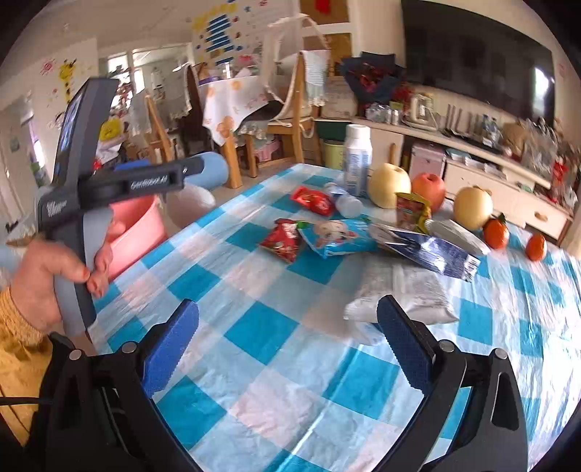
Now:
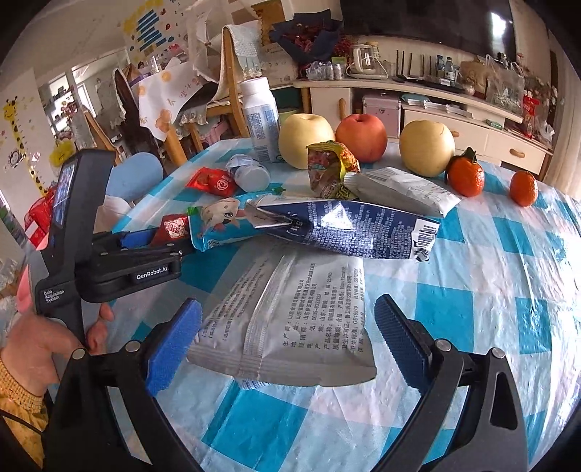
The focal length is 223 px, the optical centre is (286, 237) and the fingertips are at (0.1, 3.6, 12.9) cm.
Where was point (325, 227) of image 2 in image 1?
[426, 249]
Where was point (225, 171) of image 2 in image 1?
[326, 195]
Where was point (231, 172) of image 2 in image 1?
[333, 197]
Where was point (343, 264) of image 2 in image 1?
[430, 274]
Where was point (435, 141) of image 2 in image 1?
[479, 205]
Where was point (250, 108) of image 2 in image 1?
[352, 148]
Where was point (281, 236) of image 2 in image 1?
[400, 252]
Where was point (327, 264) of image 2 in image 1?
[422, 272]
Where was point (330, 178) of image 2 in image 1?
[410, 220]
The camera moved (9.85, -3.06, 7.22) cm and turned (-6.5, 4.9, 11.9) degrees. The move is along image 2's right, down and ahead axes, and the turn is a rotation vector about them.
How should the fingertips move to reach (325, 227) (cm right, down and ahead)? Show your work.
Same point in image 1: (426, 249)
Lens distortion: too large to triangulate
Depth by eye ≈ 13.2 cm
Right of the camera = (x − centre x) × depth ÷ focal length = (325 − 286) × 13.2 ÷ 223 = 2.3 cm
Down from the camera = (y − centre y) × depth ÷ focal length = (227 − 237) × 13.2 ÷ 223 = -0.6 cm
Offset = (right, down, depth) − fingertips = (2.3, -0.6, 13.2) − (0.1, 3.6, 12.9) = (2.2, -4.2, 0.3) cm
Would closing now pinch that exact spot? no
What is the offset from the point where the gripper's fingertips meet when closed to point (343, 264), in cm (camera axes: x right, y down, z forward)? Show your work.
Same point in image 1: (430, 274)
Lens distortion: too large to triangulate
Depth by eye ≈ 13.4 cm
Right of the camera = (x − centre x) × depth ÷ focal length = (343 − 286) × 13.4 ÷ 223 = 3.4 cm
Down from the camera = (y − centre y) × depth ÷ focal length = (264 − 237) × 13.4 ÷ 223 = 1.6 cm
Offset = (right, down, depth) − fingertips = (3.4, 1.6, 13.4) − (0.1, 3.6, 12.9) = (3.3, -2.0, 0.5) cm
Would closing now pinch that exact spot? maybe
